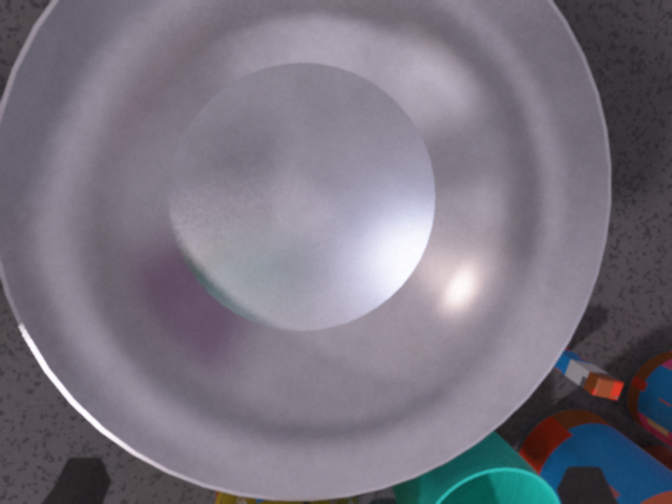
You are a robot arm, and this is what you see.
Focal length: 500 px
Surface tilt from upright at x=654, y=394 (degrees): 0°
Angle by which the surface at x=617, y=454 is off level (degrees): 90°
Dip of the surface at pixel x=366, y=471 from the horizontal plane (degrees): 87°
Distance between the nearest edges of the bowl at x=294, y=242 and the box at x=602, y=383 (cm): 5.6 cm
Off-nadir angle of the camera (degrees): 15°
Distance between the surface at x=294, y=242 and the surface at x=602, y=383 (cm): 16.8 cm
